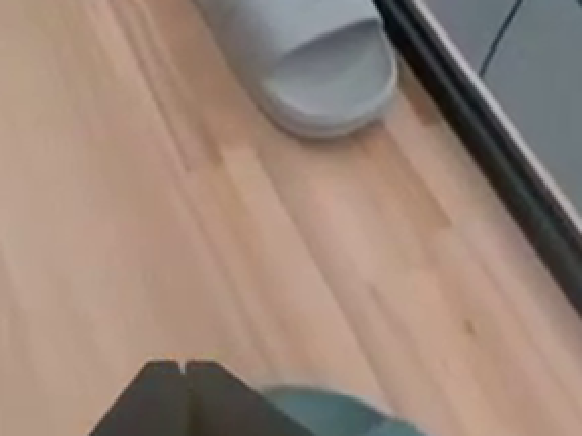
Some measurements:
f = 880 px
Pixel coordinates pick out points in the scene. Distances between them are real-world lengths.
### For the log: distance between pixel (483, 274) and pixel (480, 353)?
5.3 centimetres

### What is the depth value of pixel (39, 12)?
43.1 centimetres

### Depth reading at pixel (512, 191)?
58.6 centimetres

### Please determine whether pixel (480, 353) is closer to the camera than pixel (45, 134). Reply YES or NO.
NO

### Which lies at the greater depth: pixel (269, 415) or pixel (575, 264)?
pixel (575, 264)

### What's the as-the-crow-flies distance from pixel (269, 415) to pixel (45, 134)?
32.6 centimetres

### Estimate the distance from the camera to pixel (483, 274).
56.0 centimetres

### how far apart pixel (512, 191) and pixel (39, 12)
31.5 centimetres

